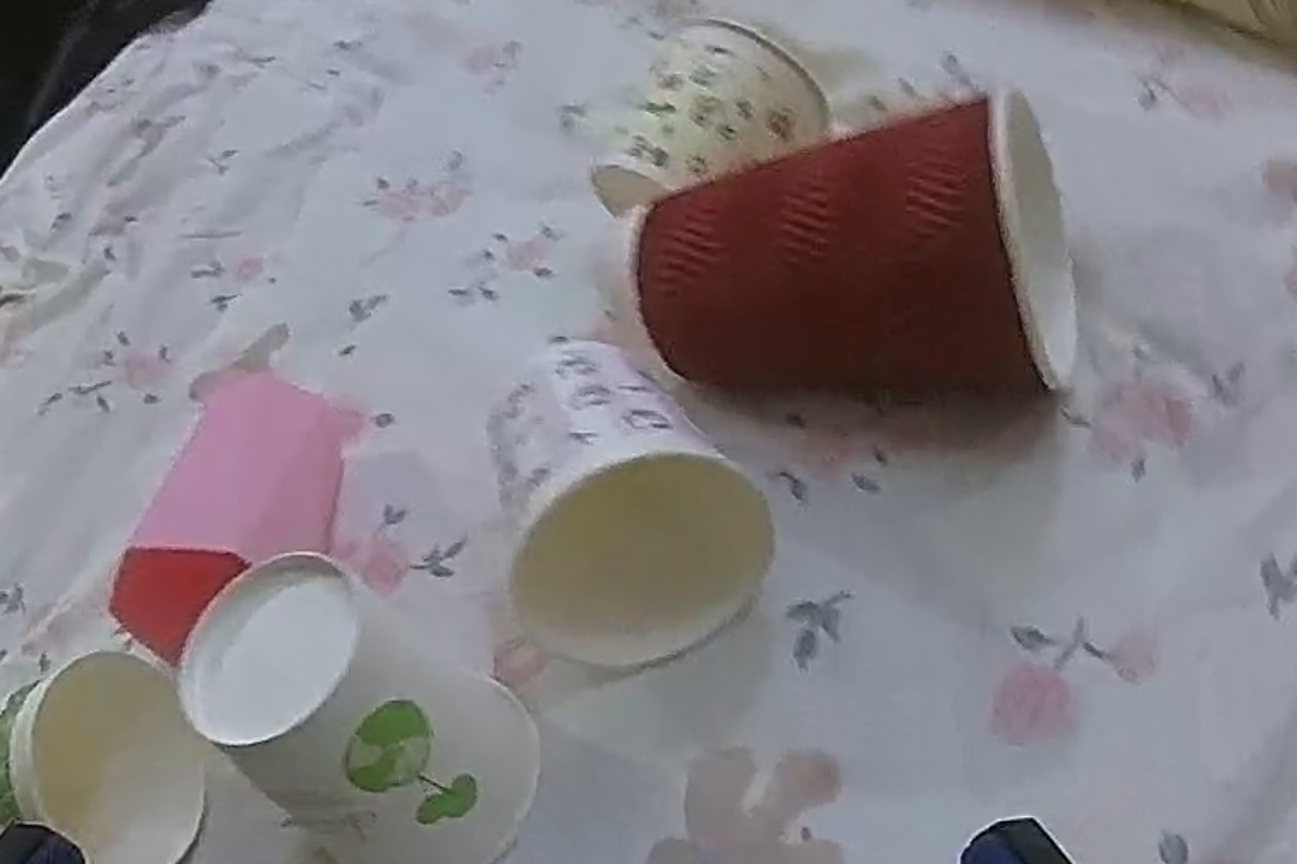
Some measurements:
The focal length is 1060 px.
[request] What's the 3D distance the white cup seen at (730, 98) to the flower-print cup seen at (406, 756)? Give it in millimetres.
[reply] ~245mm.
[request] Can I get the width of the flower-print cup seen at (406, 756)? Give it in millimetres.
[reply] ~52mm.
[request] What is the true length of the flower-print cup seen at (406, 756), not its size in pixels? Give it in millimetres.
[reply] ~100mm.
